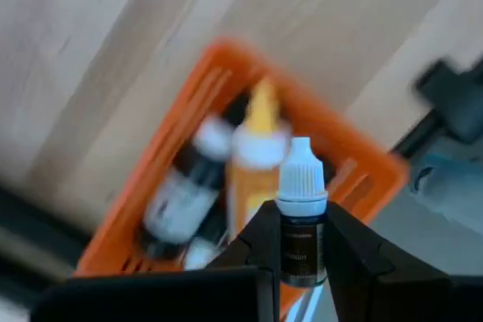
If rows were numbered upward starting from the bottom edge, which of the white cap at (301, 176) or the small dark bottle at (299, 244) would be in a higher-numbered row?
The white cap.

Sliding the camera sideways to centre the orange tray at (368, 158), which way should it move, left or right?
Right.

